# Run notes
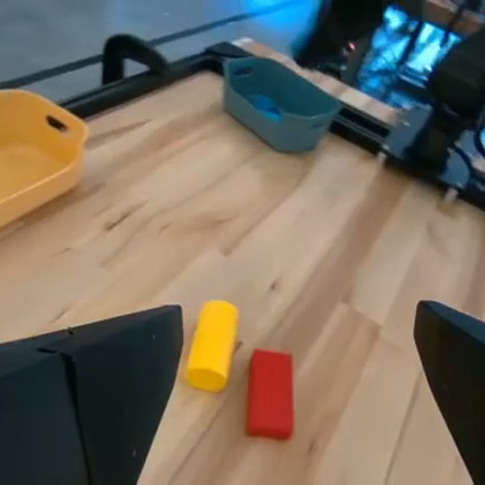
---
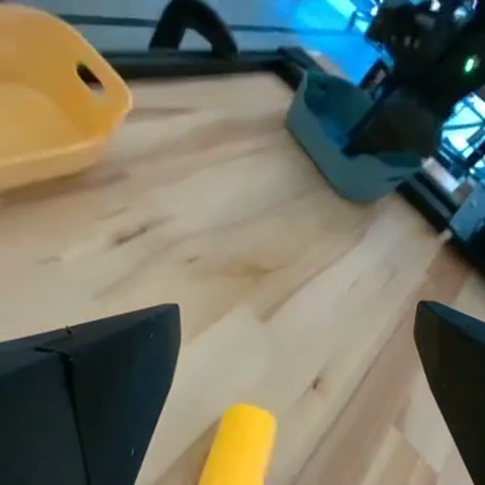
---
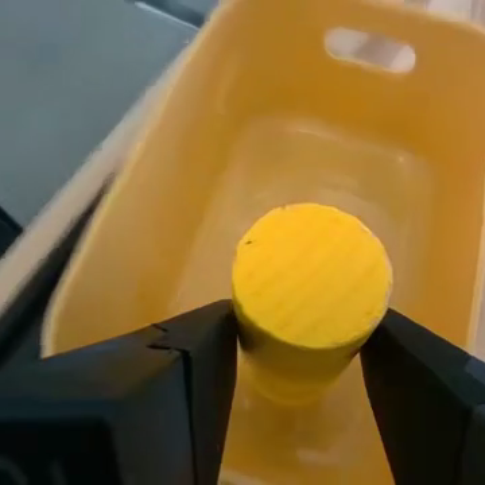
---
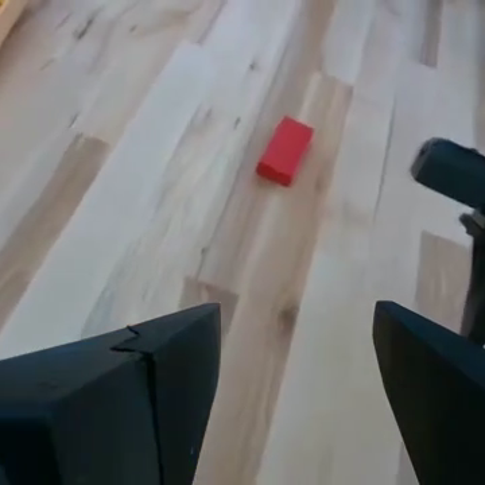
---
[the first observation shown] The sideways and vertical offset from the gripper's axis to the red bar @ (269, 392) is 0.00 metres to the left and 0.15 metres down.
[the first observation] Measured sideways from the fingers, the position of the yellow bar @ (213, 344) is 0.04 metres to the left.
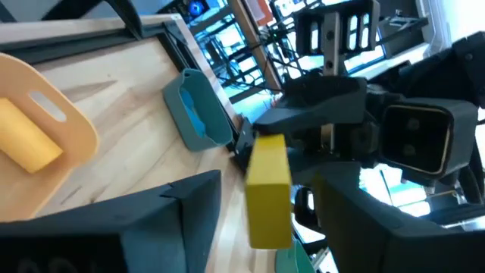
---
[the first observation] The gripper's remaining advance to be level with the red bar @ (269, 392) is 0.16 metres.
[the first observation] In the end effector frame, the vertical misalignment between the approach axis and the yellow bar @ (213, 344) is 0.12 metres down.
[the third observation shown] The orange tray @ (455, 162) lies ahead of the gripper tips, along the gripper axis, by 0.06 metres.
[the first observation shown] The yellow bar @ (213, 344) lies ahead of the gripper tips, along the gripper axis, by 0.17 metres.
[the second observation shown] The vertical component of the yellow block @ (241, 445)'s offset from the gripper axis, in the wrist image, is 0.11 metres down.
